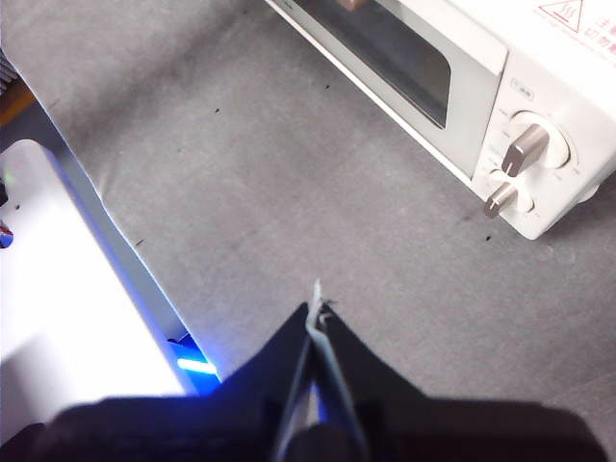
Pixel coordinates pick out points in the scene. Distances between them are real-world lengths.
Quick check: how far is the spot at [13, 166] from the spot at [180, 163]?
about 21 cm
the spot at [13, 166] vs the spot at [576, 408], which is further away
the spot at [13, 166]
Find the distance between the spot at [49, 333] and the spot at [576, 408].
about 47 cm
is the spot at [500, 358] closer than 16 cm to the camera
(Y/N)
N
